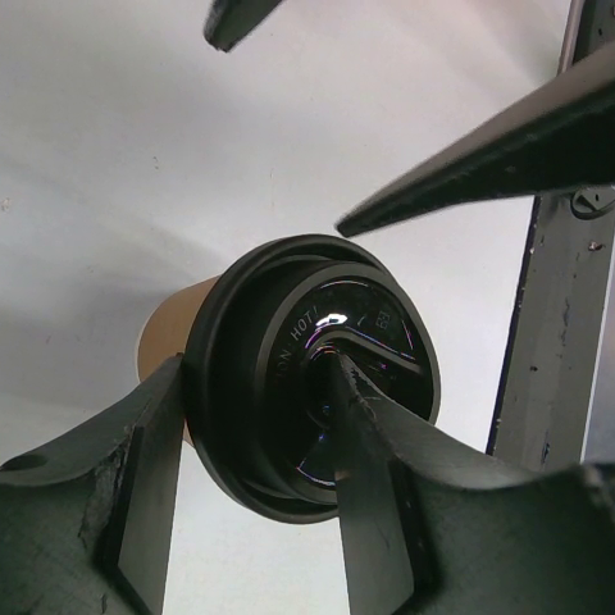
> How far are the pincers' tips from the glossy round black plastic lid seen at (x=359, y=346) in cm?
About 3 centimetres.
